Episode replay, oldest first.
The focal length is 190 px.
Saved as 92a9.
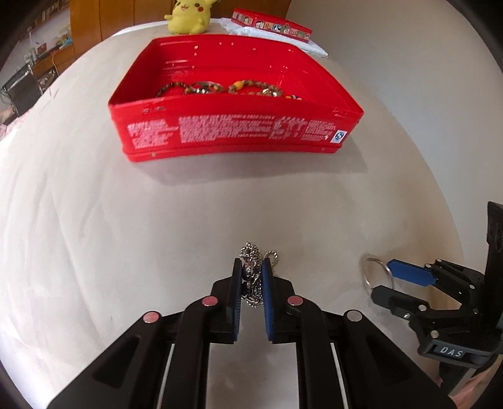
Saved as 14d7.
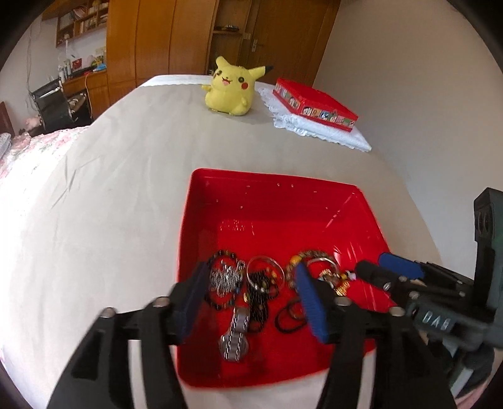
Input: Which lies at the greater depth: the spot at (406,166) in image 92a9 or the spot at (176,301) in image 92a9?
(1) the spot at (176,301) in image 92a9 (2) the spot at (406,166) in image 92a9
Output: (2)
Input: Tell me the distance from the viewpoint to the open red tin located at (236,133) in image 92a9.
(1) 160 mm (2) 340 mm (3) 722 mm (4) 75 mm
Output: (1)
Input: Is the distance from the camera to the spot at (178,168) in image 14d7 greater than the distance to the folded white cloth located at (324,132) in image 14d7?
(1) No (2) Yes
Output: (1)
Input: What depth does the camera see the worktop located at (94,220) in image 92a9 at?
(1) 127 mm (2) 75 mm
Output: (1)
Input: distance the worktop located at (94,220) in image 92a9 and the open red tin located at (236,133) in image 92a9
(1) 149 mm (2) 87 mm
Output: (1)
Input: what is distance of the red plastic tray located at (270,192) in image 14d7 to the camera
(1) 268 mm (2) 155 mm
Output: (1)
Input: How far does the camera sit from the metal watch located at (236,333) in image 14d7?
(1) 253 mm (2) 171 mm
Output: (2)
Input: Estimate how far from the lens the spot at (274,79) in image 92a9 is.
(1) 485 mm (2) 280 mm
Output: (2)
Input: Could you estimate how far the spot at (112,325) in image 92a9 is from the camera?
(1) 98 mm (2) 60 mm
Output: (1)
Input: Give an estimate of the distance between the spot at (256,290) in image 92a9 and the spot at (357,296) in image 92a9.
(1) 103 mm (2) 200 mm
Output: (1)
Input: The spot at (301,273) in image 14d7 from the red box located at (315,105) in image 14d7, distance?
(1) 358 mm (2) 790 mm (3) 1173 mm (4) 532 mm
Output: (4)
